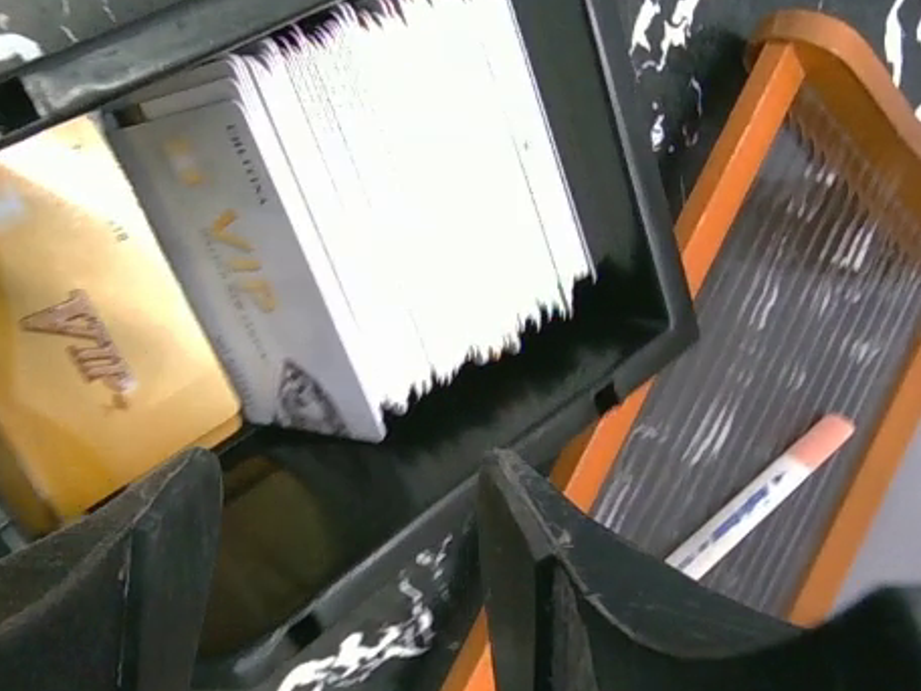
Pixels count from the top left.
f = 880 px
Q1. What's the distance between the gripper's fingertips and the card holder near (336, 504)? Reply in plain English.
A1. That's about 6 cm.

